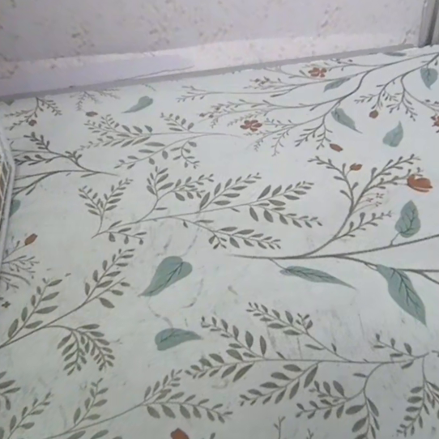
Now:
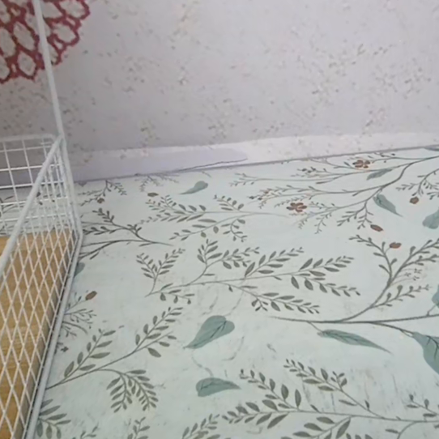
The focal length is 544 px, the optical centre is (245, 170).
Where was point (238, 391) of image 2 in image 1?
[200, 342]
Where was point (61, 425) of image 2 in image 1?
[10, 394]
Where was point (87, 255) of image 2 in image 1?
[21, 190]
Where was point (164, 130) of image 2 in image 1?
[98, 36]
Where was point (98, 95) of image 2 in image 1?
out of view
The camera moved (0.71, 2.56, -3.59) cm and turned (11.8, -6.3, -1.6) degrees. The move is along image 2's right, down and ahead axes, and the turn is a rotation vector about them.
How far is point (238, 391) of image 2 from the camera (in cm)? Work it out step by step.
Match in image 1: (200, 342)
Lens distortion: small, but non-square pixels can throw off triangulation
Depth by eye ≈ 29.2 cm
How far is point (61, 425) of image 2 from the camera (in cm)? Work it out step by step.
Match in image 1: (10, 394)
Lens distortion: small, but non-square pixels can throw off triangulation
Depth by eye ≈ 27.9 cm
